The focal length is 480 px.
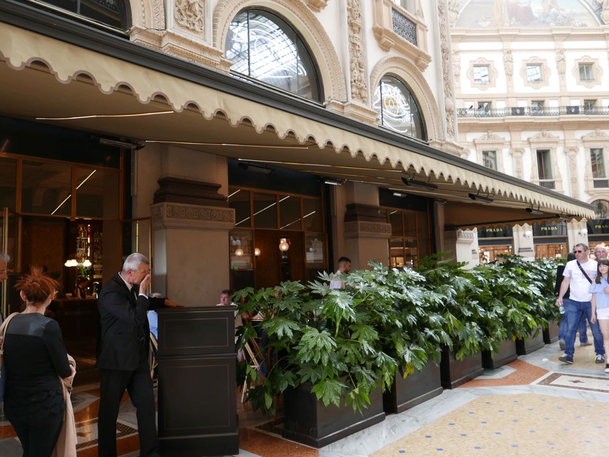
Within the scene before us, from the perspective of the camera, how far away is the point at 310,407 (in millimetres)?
4286

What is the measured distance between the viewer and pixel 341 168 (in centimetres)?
826

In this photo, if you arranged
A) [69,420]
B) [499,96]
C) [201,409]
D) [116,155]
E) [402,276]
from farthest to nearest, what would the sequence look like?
[499,96], [116,155], [402,276], [201,409], [69,420]

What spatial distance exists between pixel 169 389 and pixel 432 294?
124 inches

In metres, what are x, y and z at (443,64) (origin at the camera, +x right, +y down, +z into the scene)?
(4.18, -4.91, 14.45)

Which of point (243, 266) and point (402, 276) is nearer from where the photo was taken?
point (402, 276)

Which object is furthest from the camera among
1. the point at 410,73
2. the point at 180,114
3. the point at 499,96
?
the point at 499,96

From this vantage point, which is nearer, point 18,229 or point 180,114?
point 180,114

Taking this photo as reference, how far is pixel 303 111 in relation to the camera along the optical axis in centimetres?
471

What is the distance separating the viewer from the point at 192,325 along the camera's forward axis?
4.05 meters

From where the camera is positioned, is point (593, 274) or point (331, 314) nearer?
point (331, 314)

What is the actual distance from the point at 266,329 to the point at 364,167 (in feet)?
12.0

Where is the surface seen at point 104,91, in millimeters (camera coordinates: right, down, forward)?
(-1283, -880, 3075)

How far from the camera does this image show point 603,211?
36.4 m

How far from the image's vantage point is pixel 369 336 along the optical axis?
14.9 feet

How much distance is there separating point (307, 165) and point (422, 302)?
153 inches

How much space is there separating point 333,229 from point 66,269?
699 centimetres

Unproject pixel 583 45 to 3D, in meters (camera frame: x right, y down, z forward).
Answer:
(21.65, -14.22, 37.43)

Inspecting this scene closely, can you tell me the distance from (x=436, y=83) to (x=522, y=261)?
6.48 metres

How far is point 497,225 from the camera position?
15.1 metres

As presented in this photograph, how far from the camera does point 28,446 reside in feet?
10.0

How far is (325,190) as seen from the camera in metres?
10.3

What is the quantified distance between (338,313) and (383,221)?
6.81 meters
